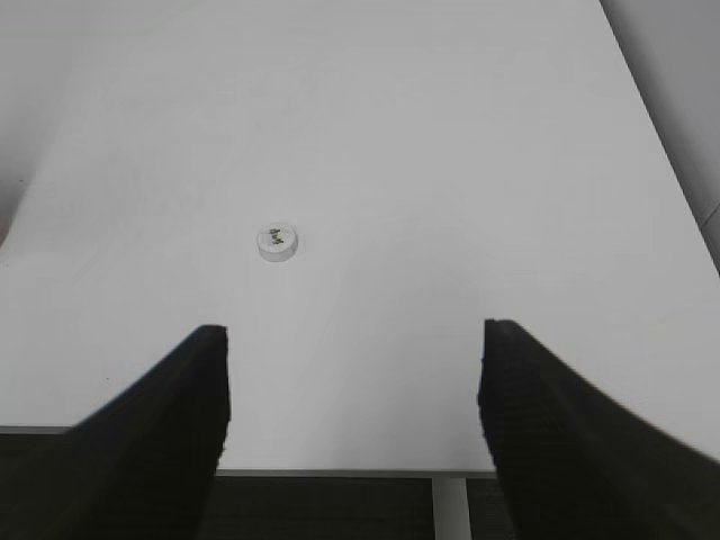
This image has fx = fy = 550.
### How much distance separates the camera from the cap at (278, 241)? Measure in m.
0.410

### Judging by depth only, is the spot at pixel (504, 263) nearer to the viewer than the spot at pixel (592, 416)?
Nope

### Report the depth value at the spot at pixel (498, 374). Measure in m.
0.108

### How far does the camera sit from the spot at pixel (156, 74)? Measure in m.
0.531

### distance from camera to the spot at pixel (569, 38)? Measure in m.
0.561

### Distance of the spot at pixel (34, 266) from the lens? Measure in m.
0.410

### How far apart are the spot at pixel (504, 263) and the cap at (278, 241) in real space, point to point? Measure in m.
0.169

### Can you tell how far the spot at pixel (245, 320) is from the camera? Measure in m.
0.384

